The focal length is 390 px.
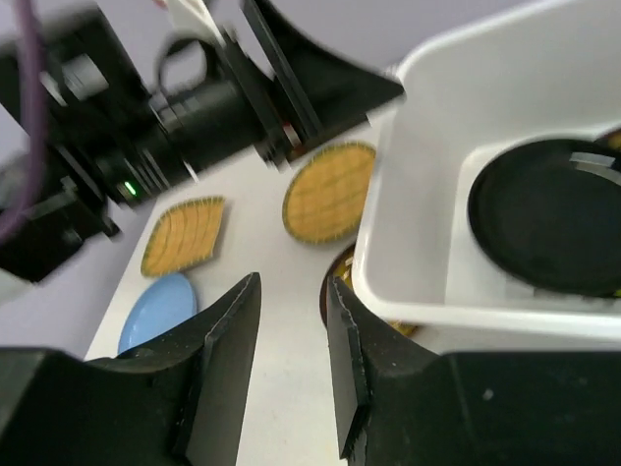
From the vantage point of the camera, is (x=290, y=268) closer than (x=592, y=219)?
No

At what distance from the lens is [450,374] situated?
0.107ft

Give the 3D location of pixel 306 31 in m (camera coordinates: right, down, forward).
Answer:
(-0.008, -0.348, 0.668)

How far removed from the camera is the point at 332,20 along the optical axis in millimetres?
633

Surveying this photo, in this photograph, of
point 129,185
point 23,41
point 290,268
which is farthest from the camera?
point 290,268

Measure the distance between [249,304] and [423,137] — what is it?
1.060 ft

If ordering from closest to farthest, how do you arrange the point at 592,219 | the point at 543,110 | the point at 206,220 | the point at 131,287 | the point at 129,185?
the point at 129,185 < the point at 592,219 < the point at 543,110 < the point at 206,220 < the point at 131,287

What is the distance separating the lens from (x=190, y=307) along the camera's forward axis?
0.664 metres

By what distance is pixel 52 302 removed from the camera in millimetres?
809

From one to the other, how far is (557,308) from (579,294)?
52mm

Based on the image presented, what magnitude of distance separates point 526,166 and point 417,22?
366 mm

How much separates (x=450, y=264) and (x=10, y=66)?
0.389 metres

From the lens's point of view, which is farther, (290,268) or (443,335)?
(290,268)

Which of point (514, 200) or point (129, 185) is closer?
point (129, 185)

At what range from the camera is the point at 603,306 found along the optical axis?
312mm

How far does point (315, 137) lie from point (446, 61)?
0.209 meters

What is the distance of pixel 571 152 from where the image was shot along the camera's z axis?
33.1cm

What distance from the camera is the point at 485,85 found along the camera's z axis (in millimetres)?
385

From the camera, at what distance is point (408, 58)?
1.240 ft

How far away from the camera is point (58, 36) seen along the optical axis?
191 mm

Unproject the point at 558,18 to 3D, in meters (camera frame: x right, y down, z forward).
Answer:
(0.203, -0.176, 0.314)

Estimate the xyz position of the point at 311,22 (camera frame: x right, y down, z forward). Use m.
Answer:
(0.002, -0.354, 0.648)

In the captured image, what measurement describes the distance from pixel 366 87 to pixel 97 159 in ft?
0.591
